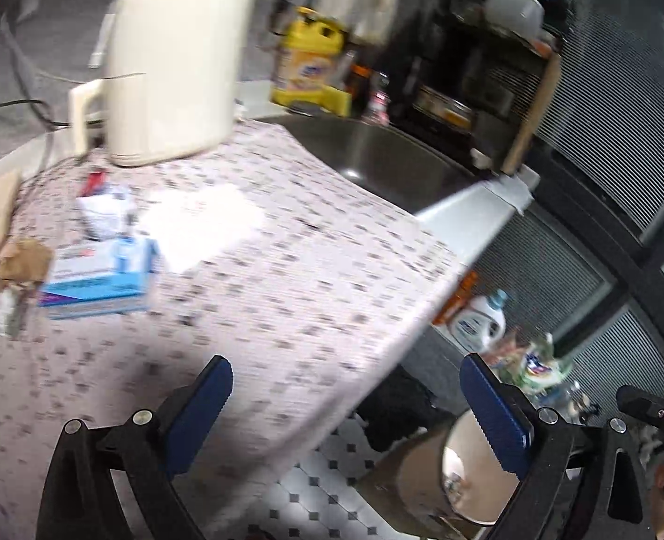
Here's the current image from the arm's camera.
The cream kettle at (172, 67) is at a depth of 9.2 inches.
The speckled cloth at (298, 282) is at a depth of 9.5 inches.
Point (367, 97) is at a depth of 24.7 inches.
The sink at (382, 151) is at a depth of 25.2 inches.
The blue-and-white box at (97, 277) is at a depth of 6.6 inches.
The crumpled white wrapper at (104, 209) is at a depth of 7.7 inches.
